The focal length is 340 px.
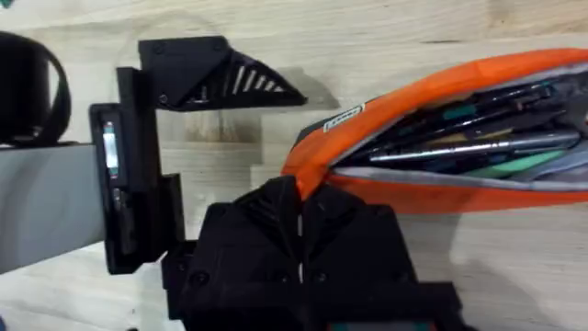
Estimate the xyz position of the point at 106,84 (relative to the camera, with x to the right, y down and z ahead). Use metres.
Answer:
(-0.224, -0.090, 0.393)

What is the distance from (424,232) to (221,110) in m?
0.228

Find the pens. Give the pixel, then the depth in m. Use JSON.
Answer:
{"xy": [459, 146], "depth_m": 0.244}

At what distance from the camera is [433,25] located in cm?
28.7

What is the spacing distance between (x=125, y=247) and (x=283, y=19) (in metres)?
0.244

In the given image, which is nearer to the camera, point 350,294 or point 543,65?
point 350,294

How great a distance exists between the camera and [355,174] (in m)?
0.217

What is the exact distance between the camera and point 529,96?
239 mm

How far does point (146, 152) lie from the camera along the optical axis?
0.199 meters

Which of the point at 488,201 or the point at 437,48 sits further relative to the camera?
the point at 437,48

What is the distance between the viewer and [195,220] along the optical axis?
0.363 meters

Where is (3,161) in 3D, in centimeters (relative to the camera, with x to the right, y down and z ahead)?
(-13.3, 0.0, 15.2)

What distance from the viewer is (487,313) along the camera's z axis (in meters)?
0.283

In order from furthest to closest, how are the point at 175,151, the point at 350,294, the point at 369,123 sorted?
the point at 175,151, the point at 369,123, the point at 350,294

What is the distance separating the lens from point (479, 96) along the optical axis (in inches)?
9.60

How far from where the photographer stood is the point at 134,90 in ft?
0.621

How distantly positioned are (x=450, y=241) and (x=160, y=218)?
0.768ft

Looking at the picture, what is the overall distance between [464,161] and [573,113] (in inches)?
2.98
